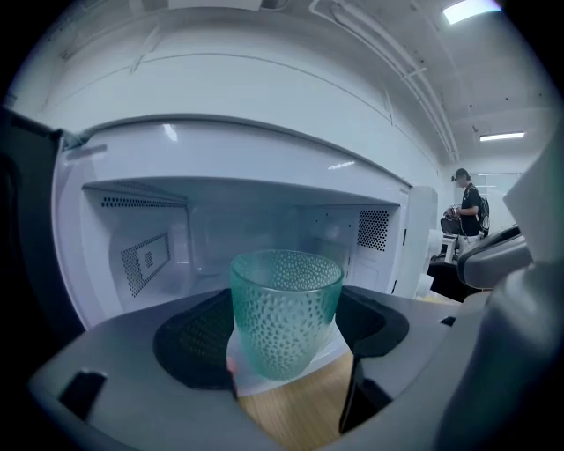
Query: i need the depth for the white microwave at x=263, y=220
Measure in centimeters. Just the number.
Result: 34.0
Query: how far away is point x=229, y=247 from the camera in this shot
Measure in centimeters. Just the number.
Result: 31.5
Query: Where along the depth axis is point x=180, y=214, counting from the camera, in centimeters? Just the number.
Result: 22.5
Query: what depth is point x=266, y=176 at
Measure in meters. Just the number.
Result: 0.064
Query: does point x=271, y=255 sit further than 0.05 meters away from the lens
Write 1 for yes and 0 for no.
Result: 1
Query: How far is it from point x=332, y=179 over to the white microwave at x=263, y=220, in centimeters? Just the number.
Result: 27.1
